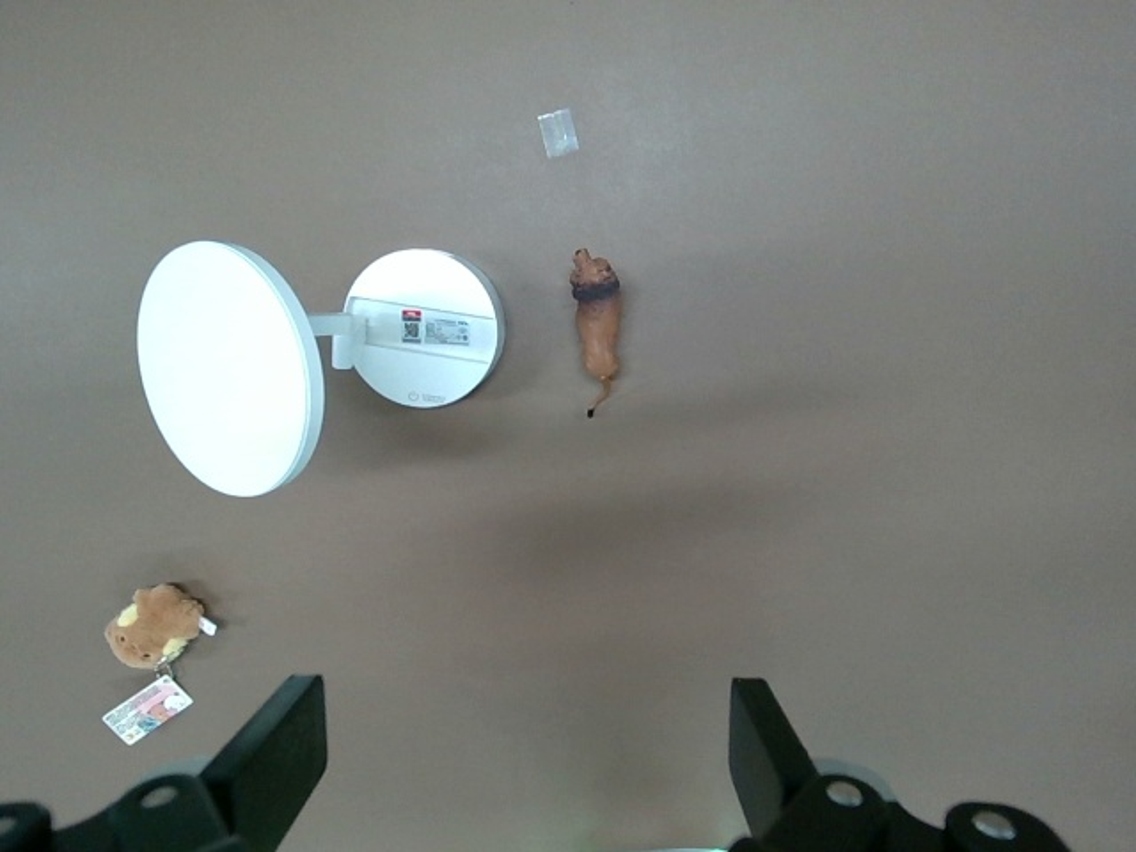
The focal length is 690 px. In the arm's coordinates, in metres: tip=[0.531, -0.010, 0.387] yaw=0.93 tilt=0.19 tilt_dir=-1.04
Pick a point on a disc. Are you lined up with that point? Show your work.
Disc: pixel (231, 368)
Spot straight below the gripper: (596, 382)
Gap right in the image ≈ -0.157 m
Gap up in the image ≈ 0.053 m
Image right, in the arm's axes = (cos(yaw), sin(yaw)) = (cos(0.93), sin(0.93)) = (0.598, 0.802)
Image up, in the arm's axes = (-sin(yaw), cos(yaw)) = (-0.802, 0.598)
Move = gap right × image right + gap up × image up = -0.157 × (0.598, 0.802) + 0.053 × (-0.802, 0.598) = (-0.136, -0.094) m
Goal = tip + move = (0.531, -0.010) + (-0.136, -0.094) = (0.395, -0.104) m
Distance to move = √((-0.136)² + (-0.094)²) = 0.165 m
Lined up (within 0.02 m)? 0.165 ≥ 0.02, so no
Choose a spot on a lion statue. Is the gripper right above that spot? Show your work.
Lion statue: pixel (599, 329)
Spot straight below the gripper: (596, 382)
Gap right in the image ≈ 0.003 m
Gap up in the image ≈ 0.047 m
Image right, in the arm's axes = (cos(yaw), sin(yaw)) = (cos(0.93), sin(0.93)) = (0.598, 0.802)
Image up, in the arm's axes = (-sin(yaw), cos(yaw)) = (-0.802, 0.598)
Move = gap right × image right + gap up × image up = 0.003 × (0.598, 0.802) + 0.047 × (-0.802, 0.598) = (-0.036, 0.031) m
Goal = tip + move = (0.531, -0.010) + (-0.036, 0.031) = (0.495, 0.021) m
Distance to move = √((-0.036)² + 0.031²) = 0.048 m
Lined up (within 0.02 m)? 0.048 ≥ 0.02, so no
